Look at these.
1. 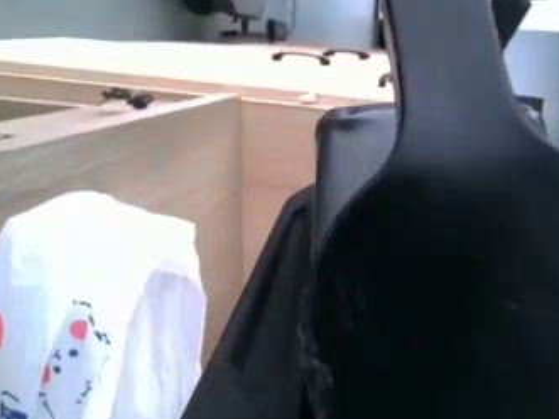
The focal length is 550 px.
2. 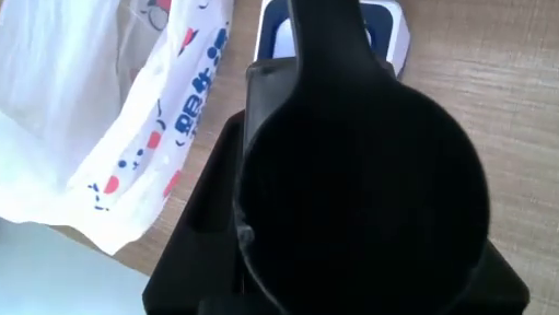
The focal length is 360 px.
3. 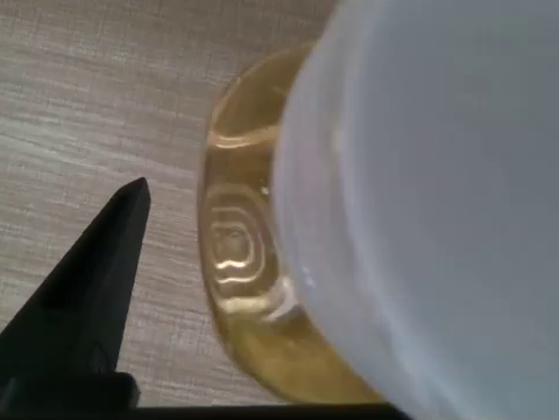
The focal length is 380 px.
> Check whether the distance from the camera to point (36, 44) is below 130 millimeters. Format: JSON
{"result": false}
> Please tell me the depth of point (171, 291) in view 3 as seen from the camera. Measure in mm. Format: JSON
{"result_mm": 175}
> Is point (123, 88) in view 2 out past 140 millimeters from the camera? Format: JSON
{"result": true}
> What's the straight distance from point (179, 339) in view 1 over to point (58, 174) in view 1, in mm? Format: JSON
{"result_mm": 196}
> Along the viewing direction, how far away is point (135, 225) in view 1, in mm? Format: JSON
{"result_mm": 427}
